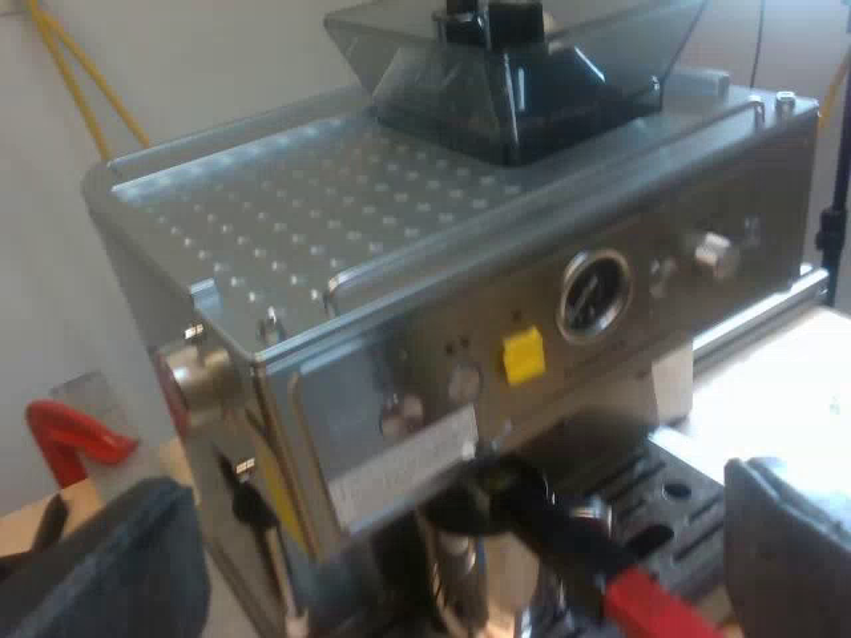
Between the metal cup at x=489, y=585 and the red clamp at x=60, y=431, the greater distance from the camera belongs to the red clamp.
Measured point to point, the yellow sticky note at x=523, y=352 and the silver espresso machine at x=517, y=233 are 2.0 in apart.
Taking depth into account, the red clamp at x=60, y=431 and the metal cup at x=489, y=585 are 17.3 in apart.
